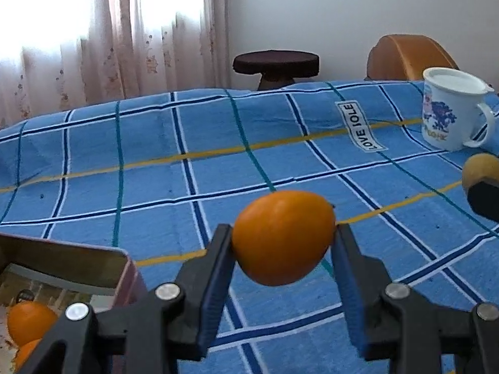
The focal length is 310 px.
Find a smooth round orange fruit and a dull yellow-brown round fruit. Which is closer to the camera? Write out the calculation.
Smooth round orange fruit: pixel (284, 237), depth ≈ 9.9 cm
Dull yellow-brown round fruit: pixel (484, 169), depth ≈ 12.7 cm
Comparison: 9.9 < 12.7
Closer to the camera: smooth round orange fruit
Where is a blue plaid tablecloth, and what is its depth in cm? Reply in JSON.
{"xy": [170, 183], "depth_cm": 31.2}
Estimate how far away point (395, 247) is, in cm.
22.6
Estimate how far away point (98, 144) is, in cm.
33.8
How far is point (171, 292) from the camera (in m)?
0.07
